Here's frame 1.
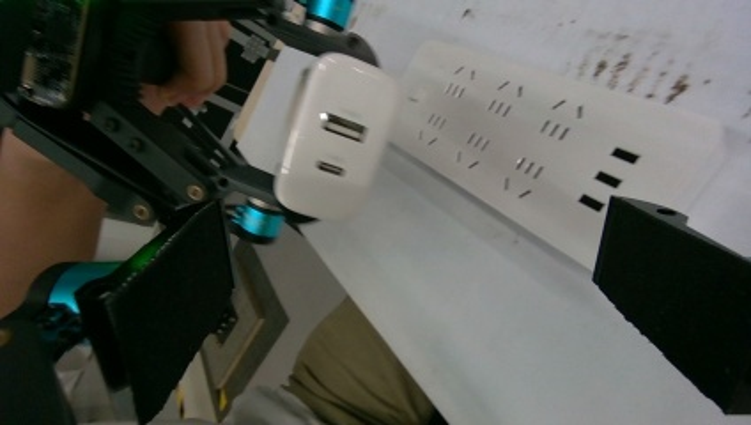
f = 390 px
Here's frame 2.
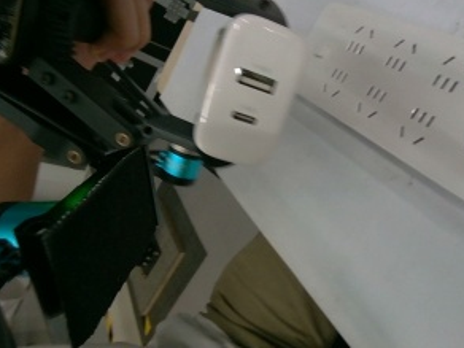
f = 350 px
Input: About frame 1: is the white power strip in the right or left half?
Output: Right
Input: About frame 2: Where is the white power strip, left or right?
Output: Right
